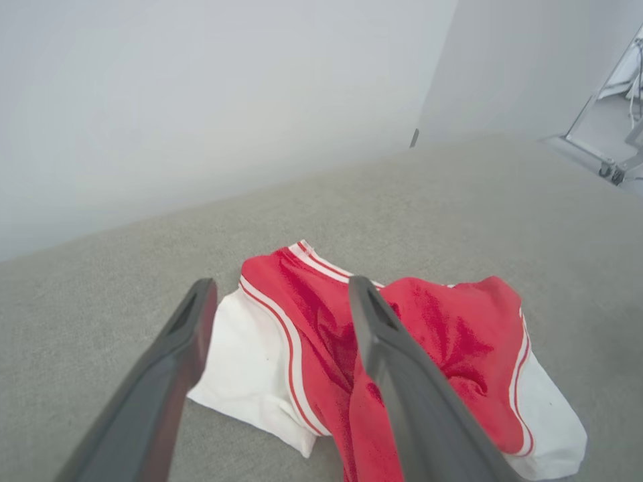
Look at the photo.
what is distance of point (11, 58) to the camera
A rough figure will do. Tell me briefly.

Looking through the camera, point (11, 58) is about 0.30 m away.

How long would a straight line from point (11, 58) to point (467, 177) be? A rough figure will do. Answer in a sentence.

The direct distance between point (11, 58) and point (467, 177) works out to 0.61 m.

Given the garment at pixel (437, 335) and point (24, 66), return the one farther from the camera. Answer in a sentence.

Of the two, the garment at pixel (437, 335) and point (24, 66), the farther is point (24, 66).

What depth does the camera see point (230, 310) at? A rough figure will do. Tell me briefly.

The z-distance from the camera to point (230, 310) is 0.30 m.

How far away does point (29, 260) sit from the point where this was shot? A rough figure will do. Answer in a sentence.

The distance from the camera to point (29, 260) comes out to 0.33 m.

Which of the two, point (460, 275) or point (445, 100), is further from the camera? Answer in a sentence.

Seen from the camera, of point (460, 275) and point (445, 100) the further one is point (445, 100).

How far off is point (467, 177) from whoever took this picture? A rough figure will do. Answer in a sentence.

The distance from the camera to point (467, 177) comes out to 0.53 m.

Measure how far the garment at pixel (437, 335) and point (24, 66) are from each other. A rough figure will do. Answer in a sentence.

Measured point to point, the garment at pixel (437, 335) and point (24, 66) are 0.49 m apart.

